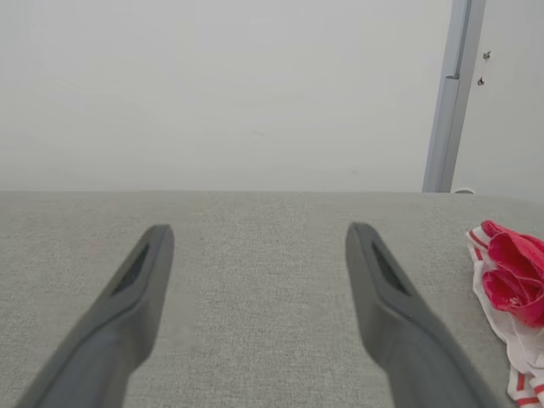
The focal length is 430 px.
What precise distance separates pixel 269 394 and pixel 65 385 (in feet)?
0.682

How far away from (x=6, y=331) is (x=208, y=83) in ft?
1.375

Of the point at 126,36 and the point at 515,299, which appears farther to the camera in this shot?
the point at 126,36

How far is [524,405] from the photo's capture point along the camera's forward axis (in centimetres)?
25.2

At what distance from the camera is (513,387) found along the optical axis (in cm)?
26.4

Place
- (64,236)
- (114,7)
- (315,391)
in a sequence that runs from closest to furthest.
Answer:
(315,391)
(64,236)
(114,7)

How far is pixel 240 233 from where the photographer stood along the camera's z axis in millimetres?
401

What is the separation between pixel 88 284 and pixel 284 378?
169 mm

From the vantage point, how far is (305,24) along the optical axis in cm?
57.2

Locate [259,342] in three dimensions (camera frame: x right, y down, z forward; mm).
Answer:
(-8, 90, 290)

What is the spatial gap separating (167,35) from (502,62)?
500 mm

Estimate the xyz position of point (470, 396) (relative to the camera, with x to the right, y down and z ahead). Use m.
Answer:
(0.028, 0.027, 0.066)

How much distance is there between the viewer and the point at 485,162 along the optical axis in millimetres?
722

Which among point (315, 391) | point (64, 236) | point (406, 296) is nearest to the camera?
point (406, 296)

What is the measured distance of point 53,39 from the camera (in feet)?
1.836

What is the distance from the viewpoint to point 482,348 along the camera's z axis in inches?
11.54

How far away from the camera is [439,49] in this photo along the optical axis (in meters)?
0.601

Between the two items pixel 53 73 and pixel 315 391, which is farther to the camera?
pixel 53 73

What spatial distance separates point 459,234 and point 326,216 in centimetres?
12.3

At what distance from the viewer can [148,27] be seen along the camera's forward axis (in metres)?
0.561

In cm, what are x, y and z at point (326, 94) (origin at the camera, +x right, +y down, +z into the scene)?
(8.0, -16.3, 62.3)

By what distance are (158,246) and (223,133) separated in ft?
1.836

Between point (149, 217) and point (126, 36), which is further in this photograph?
point (126, 36)
